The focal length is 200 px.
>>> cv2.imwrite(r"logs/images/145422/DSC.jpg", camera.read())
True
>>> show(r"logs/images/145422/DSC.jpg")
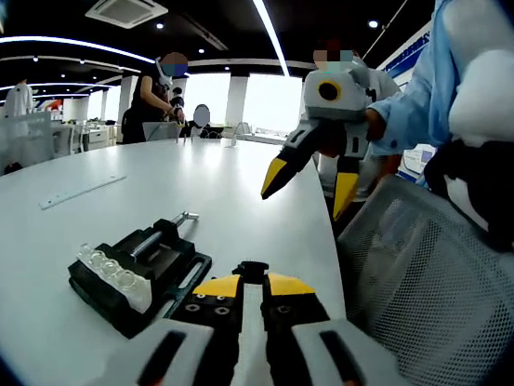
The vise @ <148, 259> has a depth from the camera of 0.2 m.
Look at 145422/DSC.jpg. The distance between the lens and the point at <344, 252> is 0.3 m.
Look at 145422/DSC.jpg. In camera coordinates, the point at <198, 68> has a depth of 5.0 m.
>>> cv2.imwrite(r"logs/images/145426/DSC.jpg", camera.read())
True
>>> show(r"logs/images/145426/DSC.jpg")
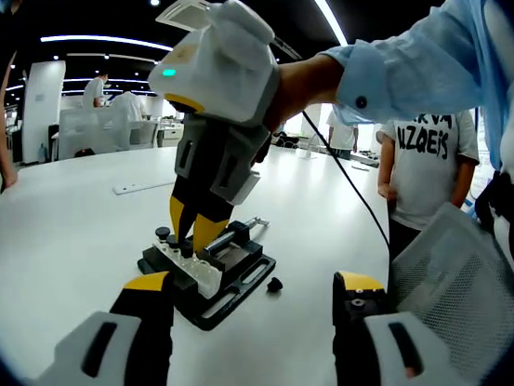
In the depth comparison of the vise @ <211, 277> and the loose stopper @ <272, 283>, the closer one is the vise.
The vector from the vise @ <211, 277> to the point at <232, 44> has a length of 0.2 m.
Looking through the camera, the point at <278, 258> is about 0.3 m away.
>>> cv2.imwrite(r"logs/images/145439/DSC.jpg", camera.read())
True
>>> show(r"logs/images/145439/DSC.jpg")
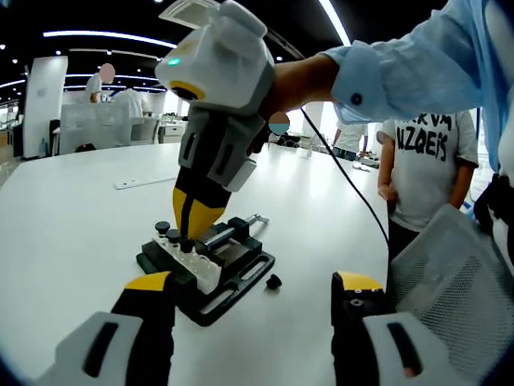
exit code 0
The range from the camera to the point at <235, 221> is 0.3 m.
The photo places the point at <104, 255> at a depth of 0.2 m.
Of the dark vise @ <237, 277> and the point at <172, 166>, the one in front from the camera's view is the dark vise @ <237, 277>.
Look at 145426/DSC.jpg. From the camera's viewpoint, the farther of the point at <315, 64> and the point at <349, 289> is the point at <315, 64>.
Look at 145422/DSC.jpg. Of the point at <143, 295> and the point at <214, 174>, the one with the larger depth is the point at <214, 174>.
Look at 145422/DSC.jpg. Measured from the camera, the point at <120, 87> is 4.6 m away.
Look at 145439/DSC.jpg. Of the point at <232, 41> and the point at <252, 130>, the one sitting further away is the point at <252, 130>.
